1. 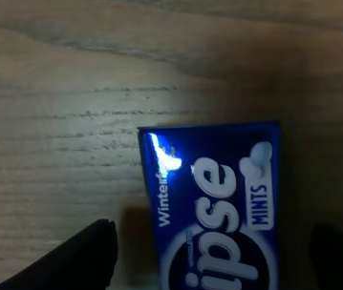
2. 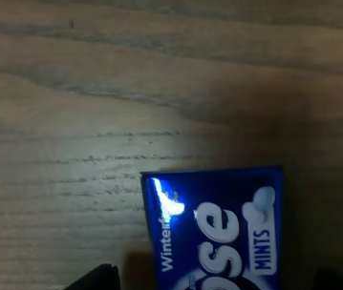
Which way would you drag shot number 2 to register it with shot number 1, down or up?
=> up
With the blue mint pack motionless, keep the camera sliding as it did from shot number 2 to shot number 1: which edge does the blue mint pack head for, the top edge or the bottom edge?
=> the top edge
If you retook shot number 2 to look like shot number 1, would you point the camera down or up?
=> down
